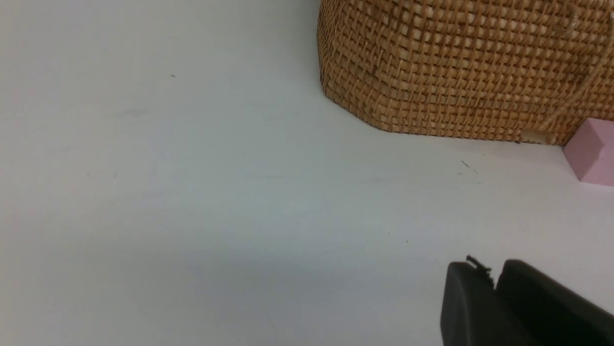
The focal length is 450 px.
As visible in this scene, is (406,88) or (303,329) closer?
(303,329)

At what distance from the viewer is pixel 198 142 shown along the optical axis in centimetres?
29.3

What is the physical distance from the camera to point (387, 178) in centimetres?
30.0

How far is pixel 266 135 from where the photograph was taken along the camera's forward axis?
1.018ft

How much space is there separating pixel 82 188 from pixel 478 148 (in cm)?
26.9

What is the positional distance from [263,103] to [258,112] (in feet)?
0.041

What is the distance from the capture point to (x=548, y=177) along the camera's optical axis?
13.02 inches

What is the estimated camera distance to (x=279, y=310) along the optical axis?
220mm

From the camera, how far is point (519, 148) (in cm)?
34.9

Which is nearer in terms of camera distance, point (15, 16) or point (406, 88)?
point (406, 88)

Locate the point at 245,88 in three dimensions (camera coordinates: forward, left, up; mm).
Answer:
(343, 46, 64)

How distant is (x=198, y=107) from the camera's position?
317 mm

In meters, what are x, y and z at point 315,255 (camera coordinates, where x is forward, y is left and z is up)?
(0.247, -0.005, -0.045)

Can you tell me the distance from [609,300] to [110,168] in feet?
0.980

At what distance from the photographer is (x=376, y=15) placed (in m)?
0.290

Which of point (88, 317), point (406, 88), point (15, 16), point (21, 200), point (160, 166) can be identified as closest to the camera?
point (88, 317)

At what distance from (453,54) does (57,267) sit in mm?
255

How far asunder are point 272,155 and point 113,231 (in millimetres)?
107

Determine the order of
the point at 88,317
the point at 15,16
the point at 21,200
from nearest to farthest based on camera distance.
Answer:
the point at 88,317
the point at 21,200
the point at 15,16

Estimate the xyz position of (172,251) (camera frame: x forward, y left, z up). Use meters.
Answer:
(0.233, 0.069, -0.040)

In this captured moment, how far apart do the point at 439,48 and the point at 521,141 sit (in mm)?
117

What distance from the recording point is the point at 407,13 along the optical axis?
0.905ft

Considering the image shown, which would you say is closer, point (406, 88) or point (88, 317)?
point (88, 317)
